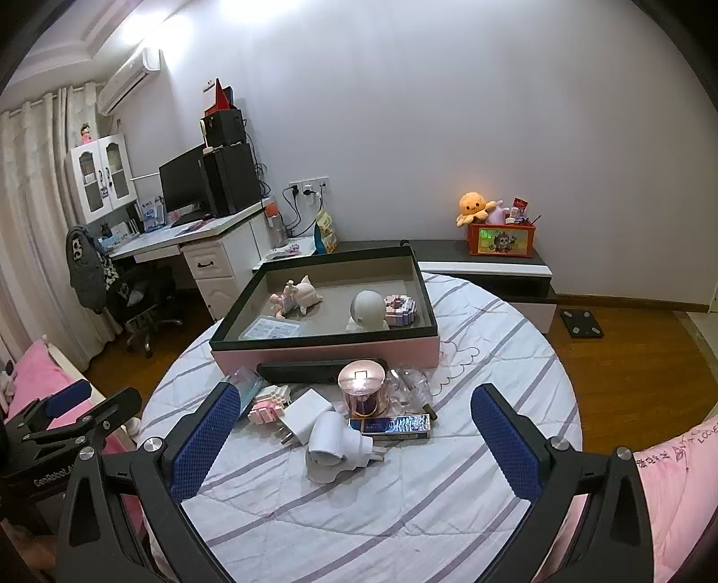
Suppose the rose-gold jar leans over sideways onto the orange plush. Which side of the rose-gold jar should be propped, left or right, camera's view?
Right

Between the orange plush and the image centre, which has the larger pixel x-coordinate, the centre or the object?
The object

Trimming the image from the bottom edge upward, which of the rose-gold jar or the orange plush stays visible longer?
The orange plush

